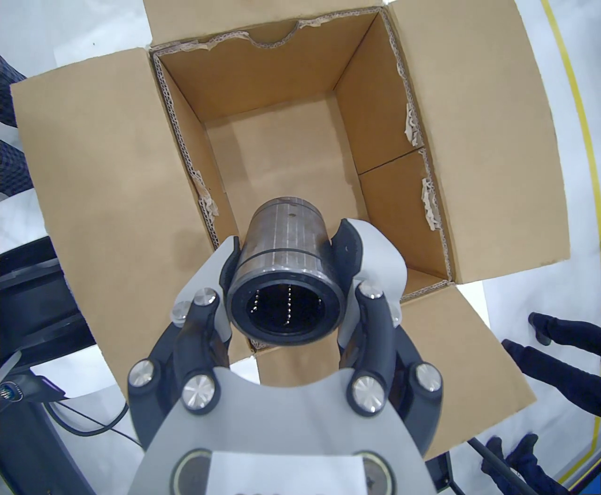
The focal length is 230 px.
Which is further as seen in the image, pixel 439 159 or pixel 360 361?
pixel 439 159

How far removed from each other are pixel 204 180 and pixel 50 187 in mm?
122

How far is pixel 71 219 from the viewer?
173mm

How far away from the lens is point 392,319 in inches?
2.97

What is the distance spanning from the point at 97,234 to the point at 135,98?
0.12 m

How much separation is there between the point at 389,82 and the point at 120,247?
307 mm

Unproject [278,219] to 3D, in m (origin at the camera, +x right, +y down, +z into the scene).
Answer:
(-0.008, -0.009, 0.114)

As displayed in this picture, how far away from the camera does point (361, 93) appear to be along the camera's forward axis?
28.6 centimetres

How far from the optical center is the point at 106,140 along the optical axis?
176 mm

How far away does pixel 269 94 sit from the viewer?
0.31m

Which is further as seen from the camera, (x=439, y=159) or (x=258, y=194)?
(x=258, y=194)

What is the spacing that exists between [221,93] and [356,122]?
0.620ft

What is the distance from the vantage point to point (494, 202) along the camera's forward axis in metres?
0.21

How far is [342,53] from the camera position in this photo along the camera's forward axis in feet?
0.86

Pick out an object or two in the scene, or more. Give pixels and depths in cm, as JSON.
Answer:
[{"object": "hollow bore", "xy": [275, 309], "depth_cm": 11.2}, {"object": "brown cardboard box", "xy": [263, 85], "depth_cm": 28.2}]

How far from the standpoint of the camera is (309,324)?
0.11 metres

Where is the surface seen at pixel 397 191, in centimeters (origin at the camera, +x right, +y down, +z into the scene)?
(13.4, -5.9, 28.4)

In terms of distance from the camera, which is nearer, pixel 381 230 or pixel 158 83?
pixel 158 83
